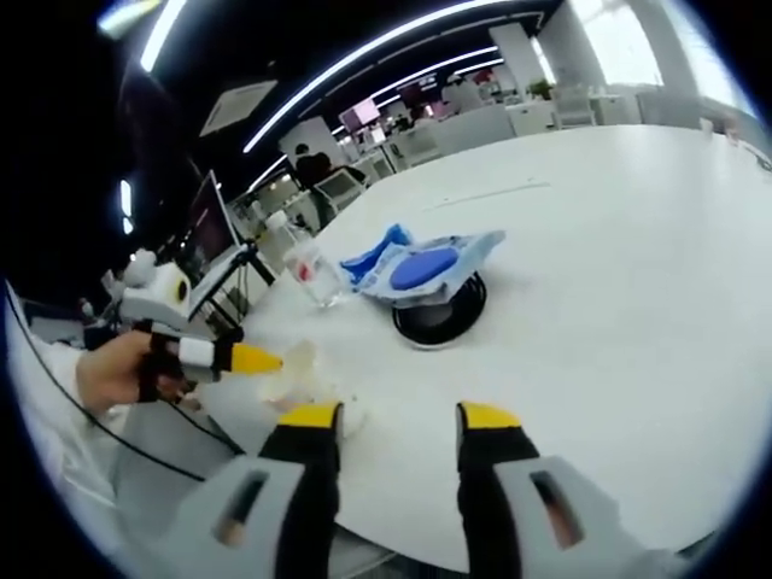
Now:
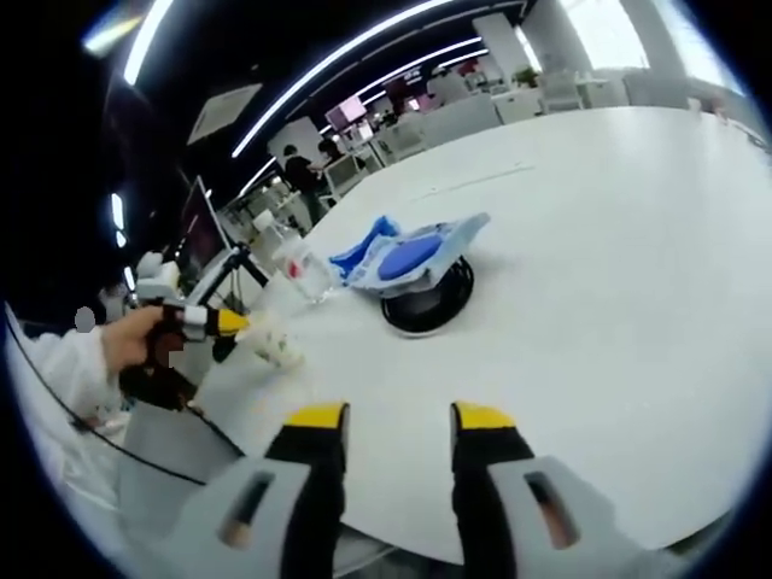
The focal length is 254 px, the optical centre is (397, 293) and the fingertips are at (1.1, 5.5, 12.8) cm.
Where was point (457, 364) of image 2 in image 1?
[468, 378]
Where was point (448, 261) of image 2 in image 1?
[463, 276]
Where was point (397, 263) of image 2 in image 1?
[411, 274]
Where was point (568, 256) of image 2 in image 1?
[580, 275]
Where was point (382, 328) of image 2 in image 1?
[393, 338]
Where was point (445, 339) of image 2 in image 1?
[457, 352]
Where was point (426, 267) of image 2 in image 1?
[442, 281]
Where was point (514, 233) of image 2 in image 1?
[527, 247]
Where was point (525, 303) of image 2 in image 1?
[536, 320]
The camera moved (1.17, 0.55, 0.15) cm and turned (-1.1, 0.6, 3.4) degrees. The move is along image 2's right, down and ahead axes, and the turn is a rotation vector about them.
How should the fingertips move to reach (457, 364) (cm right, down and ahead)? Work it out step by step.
In image 1: (468, 378)
Lens distortion: too large to triangulate
Estimated depth ~ 20.5 cm
Right of the camera ~ 5.2 cm
Down from the camera ~ 6.1 cm
From the fingertips = (right, down, depth) - fingertips = (5.2, 6.1, 20.5) - (1.1, 5.5, 12.8) = (4.1, 0.6, 7.7) cm
Between the fingers? no
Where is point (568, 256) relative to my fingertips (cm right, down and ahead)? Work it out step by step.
In image 1: (580, 275)
Lens distortion: too large to triangulate
Estimated depth ~ 22.0 cm
Right of the camera ~ 18.0 cm
Down from the camera ~ -3.9 cm
From the fingertips = (right, down, depth) - fingertips = (18.0, -3.9, 22.0) - (1.1, 5.5, 12.8) = (16.9, -9.4, 9.2) cm
Between the fingers? no
